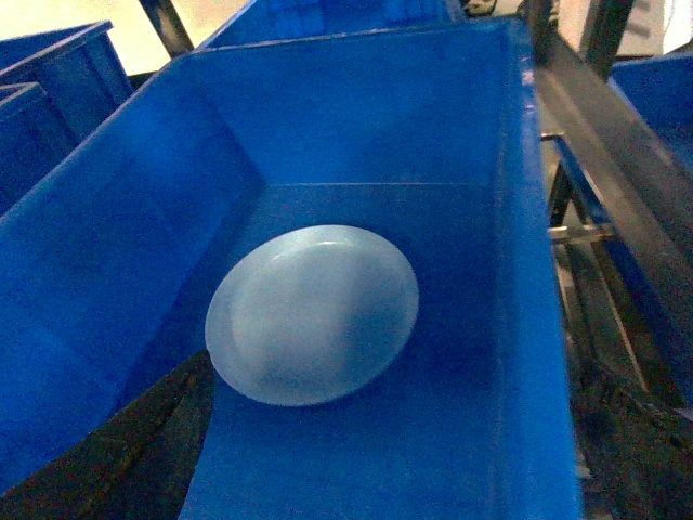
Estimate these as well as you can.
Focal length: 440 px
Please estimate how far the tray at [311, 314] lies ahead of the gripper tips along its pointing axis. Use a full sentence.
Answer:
Measured along the approach axis, the fingertips are short of the tray at [311, 314] by 24.5 cm.
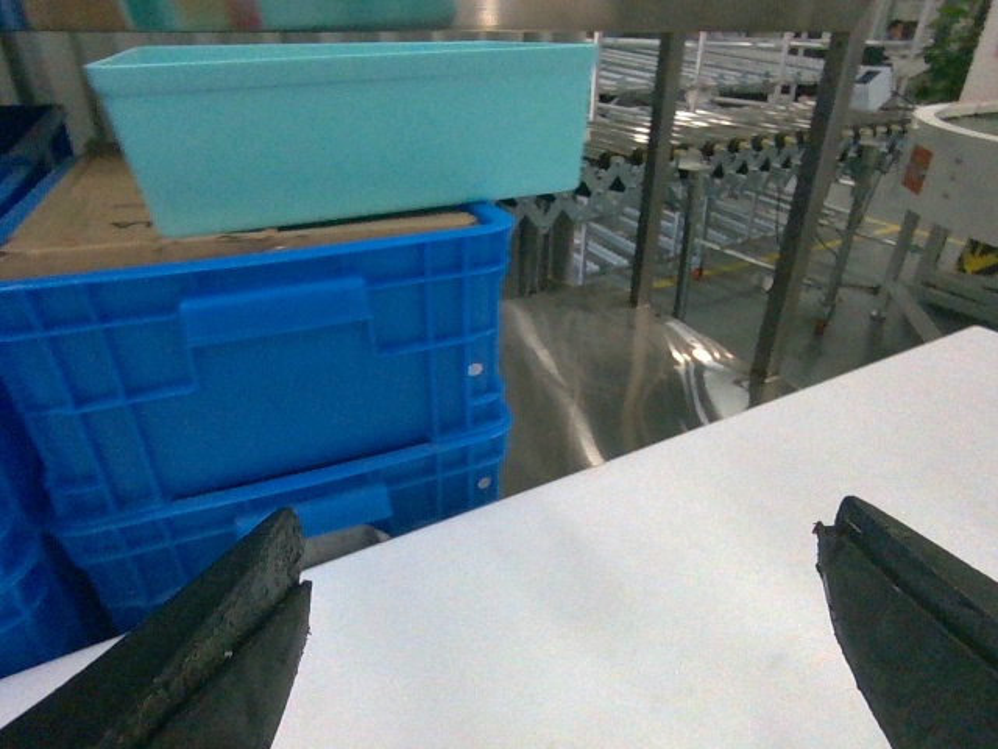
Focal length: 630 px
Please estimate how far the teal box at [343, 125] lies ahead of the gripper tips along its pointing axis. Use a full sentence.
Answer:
Measured along the approach axis, the fingertips are short of the teal box at [343, 125] by 39.4 cm.
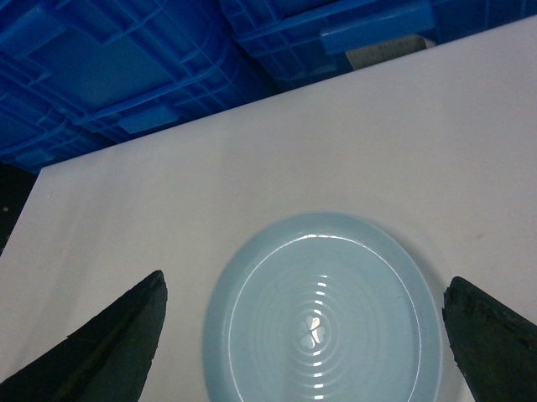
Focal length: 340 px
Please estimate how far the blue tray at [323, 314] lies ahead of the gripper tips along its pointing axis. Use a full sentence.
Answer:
Measured along the approach axis, the fingertips are short of the blue tray at [323, 314] by 10.4 cm.
